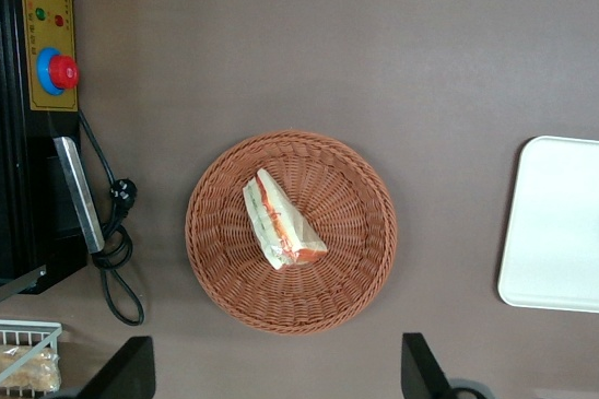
When you look at this photo, can you tell me which of the two, the sandwich or the basket, is positioned farther away from the camera that took it? Tell me briefly.
Answer:
Of the sandwich and the basket, the camera is farther from the basket.
Looking at the basket, how wide is it? No need to be exact. Tell me briefly.
Answer:
From the image, the width of the basket is estimated at 11in.
